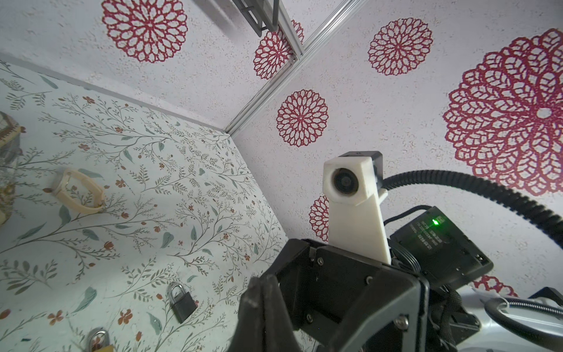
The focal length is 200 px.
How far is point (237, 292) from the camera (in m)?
0.415
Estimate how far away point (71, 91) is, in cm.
38.8
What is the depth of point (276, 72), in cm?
78.2
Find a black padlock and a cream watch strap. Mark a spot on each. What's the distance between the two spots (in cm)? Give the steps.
Black padlock: at (182, 303), depth ≈ 31.0 cm
Cream watch strap: at (86, 181), depth ≈ 30.0 cm
Gap across the image ≈ 23.0 cm
Depth gap = 31.0 - 30.0 = 1.0 cm
Distance = sqrt(gap across the image^2 + depth gap^2) = sqrt(23.0^2 + 1.0^2) = 23.0 cm
